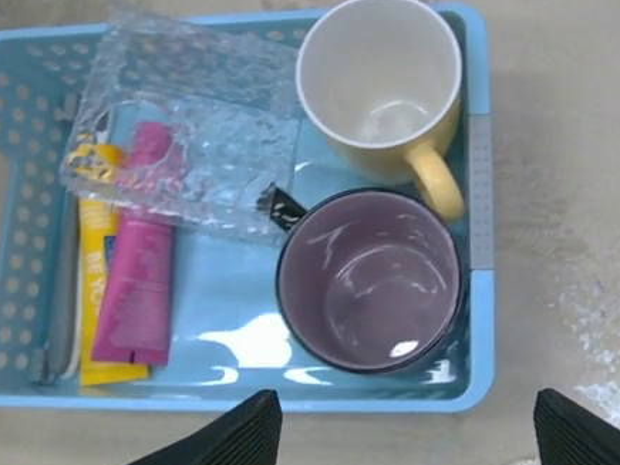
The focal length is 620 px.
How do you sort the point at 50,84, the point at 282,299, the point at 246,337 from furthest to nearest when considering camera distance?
the point at 50,84 > the point at 246,337 > the point at 282,299

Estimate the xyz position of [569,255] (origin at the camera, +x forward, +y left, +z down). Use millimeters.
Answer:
(350, -155, 14)

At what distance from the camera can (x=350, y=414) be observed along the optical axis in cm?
36.4

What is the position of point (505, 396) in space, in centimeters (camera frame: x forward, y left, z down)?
(34.1, -11.2, 9.4)

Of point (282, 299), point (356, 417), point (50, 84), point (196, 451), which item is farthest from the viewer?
point (50, 84)

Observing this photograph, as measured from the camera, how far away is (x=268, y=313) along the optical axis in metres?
0.391

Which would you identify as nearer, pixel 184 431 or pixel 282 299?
pixel 282 299

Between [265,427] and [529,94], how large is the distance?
32.0cm

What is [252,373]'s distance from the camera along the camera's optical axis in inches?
15.15

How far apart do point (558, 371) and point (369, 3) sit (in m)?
0.226

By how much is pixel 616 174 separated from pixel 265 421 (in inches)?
12.06

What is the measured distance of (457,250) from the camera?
0.281 metres

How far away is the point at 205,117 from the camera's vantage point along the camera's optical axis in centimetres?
34.9

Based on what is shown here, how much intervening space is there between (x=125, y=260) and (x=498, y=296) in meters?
0.223

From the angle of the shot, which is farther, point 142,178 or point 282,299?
point 142,178

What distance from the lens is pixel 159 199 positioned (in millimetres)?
332

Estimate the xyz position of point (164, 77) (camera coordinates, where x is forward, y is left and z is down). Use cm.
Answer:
(35.6, 7.7, -8.4)

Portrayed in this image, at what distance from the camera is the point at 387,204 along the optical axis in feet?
0.990

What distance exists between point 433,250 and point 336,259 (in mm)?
53

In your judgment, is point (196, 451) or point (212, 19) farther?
point (212, 19)

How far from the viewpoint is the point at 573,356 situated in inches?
13.20

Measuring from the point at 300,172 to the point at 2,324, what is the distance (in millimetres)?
196

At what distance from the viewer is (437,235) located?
0.295m
